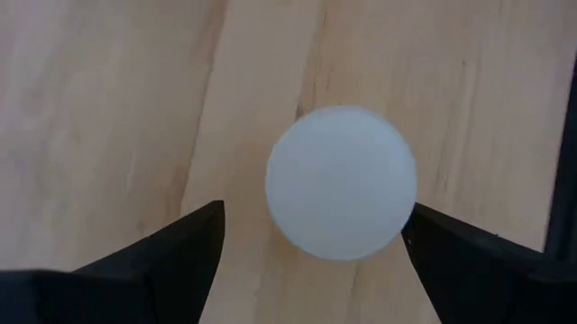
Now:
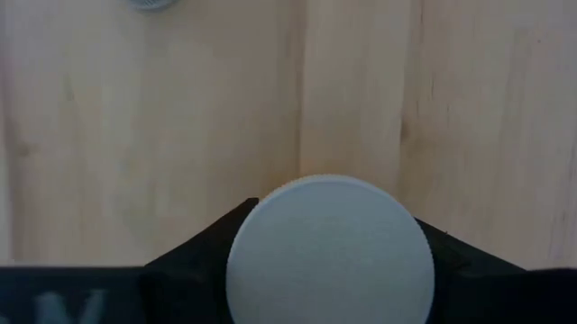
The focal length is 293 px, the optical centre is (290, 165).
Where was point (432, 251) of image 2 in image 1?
on the gripper
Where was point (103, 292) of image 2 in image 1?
on the gripper
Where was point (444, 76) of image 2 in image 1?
[340, 72]
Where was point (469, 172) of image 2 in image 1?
hidden
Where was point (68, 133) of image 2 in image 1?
out of view
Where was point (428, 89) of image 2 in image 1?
[326, 80]
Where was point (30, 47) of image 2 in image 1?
out of view
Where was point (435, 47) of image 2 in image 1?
[336, 46]
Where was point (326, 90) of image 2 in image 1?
[236, 63]
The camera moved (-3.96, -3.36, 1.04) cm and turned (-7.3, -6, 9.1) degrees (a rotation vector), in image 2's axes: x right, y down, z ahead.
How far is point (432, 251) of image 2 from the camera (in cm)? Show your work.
Same point in image 1: it moves with the camera, so can't triangulate
Estimated depth ≈ 6.8 cm
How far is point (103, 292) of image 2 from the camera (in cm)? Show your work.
Same point in image 1: it moves with the camera, so can't triangulate
Estimated depth ≈ 3.3 cm
